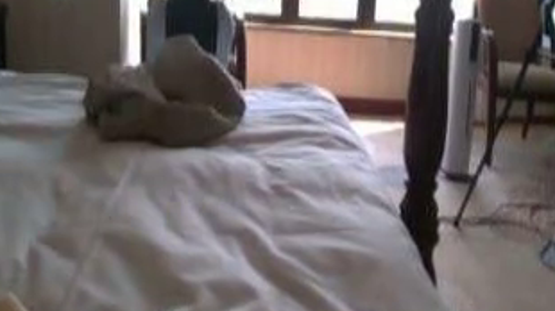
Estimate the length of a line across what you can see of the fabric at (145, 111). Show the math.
Physical span ≈ 29.1 cm
Edge pixels: (101, 133), (227, 72)
Span in the image = sqrt((227 - 101)^2 + (133 - 72)^2) = 140 px
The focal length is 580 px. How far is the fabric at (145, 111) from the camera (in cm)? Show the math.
Depth = focal length * physical span / span in the image = 580 * 29.1 / 140 = 120.6 cm
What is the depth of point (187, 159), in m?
0.999
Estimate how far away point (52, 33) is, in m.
3.389
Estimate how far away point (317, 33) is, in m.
4.481
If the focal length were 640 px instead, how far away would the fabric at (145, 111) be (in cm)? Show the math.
Depth = focal length * physical span / span in the image = 640 * 29.1 / 140 = 133.0 cm
